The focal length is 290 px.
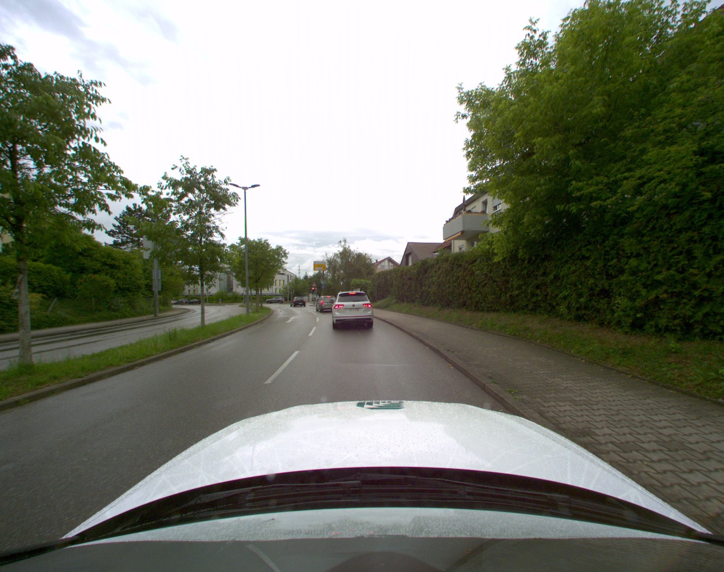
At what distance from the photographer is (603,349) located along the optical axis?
5246 mm

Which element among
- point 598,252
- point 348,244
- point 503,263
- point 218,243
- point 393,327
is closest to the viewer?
point 598,252

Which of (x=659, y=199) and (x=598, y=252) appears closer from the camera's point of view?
(x=659, y=199)

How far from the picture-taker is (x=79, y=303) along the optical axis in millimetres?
22114

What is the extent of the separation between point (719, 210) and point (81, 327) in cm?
2609

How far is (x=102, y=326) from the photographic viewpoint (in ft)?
60.5

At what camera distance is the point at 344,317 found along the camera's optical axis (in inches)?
471

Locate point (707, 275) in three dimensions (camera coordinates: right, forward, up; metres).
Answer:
(5.03, 3.94, 0.14)

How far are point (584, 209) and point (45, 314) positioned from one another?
2490 cm

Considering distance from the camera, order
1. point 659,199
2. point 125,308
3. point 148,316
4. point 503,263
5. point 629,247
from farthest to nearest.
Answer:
point 148,316, point 125,308, point 503,263, point 629,247, point 659,199

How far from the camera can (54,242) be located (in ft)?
17.3

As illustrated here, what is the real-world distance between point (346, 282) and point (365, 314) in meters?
33.2

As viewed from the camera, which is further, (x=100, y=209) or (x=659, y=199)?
(x=100, y=209)

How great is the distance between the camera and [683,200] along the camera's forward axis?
431cm

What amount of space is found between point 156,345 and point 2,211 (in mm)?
4802

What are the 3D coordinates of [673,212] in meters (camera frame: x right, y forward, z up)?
(5.16, 4.53, 1.20)

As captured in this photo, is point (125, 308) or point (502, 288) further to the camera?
point (125, 308)

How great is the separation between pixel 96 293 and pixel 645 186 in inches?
1104

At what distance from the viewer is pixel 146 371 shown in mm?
6390

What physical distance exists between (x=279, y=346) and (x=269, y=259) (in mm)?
14618

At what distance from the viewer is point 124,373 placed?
6.40m

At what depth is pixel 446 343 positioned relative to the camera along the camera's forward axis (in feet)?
25.4

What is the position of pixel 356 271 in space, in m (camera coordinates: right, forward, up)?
(-0.67, 43.40, 2.14)
